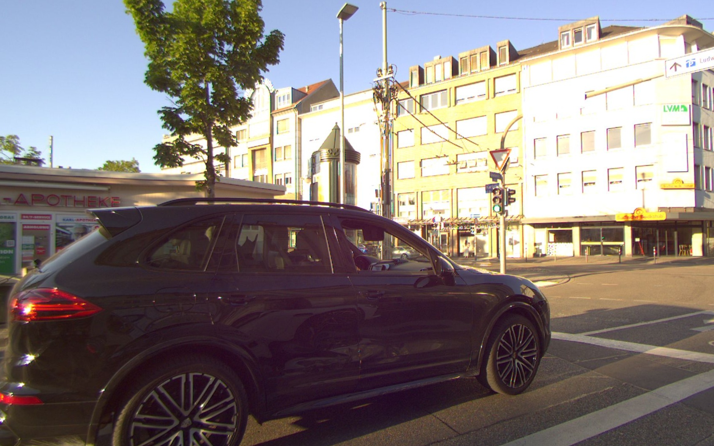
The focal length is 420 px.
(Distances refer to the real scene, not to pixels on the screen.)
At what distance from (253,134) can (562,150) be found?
37264mm

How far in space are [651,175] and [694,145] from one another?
4292 millimetres

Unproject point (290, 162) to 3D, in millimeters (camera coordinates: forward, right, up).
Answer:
(51693, -8172, 7204)

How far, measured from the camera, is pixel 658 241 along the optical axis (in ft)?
114

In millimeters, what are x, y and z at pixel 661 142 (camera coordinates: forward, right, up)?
(30088, 22336, 5674)

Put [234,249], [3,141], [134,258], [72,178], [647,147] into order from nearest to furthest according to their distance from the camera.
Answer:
1. [134,258]
2. [234,249]
3. [72,178]
4. [647,147]
5. [3,141]

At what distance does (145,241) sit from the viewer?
8.21ft

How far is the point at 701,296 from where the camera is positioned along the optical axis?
9.56 meters

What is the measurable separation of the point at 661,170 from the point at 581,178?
5.31 meters

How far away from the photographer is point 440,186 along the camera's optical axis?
40427 mm

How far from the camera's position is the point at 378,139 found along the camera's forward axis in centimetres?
1695

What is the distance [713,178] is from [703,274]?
81.6ft

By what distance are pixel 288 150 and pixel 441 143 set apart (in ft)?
68.1

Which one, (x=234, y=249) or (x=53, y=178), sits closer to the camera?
(x=234, y=249)

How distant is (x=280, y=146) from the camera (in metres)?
52.9

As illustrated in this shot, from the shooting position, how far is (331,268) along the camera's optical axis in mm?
3081

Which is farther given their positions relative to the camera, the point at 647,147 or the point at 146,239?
the point at 647,147

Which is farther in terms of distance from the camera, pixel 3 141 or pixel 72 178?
pixel 3 141

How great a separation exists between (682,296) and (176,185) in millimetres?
17230

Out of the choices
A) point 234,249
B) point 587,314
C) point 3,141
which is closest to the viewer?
point 234,249

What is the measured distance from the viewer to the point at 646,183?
3064 centimetres

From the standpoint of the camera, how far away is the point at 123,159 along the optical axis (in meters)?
75.9

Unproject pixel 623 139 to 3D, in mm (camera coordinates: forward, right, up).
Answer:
(31425, 20345, 6126)
